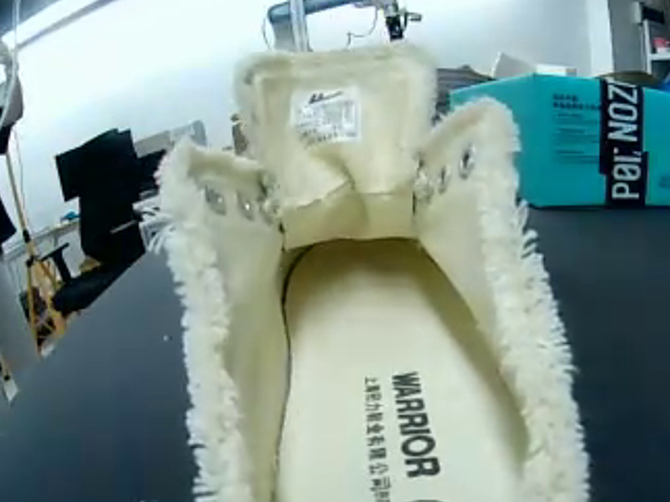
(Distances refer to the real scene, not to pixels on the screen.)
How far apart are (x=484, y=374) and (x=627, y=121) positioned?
428mm

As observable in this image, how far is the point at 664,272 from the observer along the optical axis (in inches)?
9.43

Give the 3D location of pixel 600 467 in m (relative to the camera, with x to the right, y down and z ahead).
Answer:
(0.081, 0.063, 0.103)

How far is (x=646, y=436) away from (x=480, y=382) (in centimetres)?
7.0

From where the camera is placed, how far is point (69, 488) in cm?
13.8

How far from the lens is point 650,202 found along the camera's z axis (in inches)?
16.19

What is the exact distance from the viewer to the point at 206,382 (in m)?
0.079

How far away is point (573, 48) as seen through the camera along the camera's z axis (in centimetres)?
295.5

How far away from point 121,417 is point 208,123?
3.329 m

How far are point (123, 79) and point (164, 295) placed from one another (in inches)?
136.76

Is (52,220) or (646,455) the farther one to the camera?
(52,220)

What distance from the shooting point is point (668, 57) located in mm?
2488

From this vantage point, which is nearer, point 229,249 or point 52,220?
point 229,249

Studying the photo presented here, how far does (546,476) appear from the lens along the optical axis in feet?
0.176

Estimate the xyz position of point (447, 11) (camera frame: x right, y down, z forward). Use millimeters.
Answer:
(755, -1943, 2994)

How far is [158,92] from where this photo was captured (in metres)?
3.101

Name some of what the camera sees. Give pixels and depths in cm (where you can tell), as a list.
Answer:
- tongue (322, 127)
- cream insole (393, 440): 10.3 cm

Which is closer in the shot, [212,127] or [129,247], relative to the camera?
[129,247]
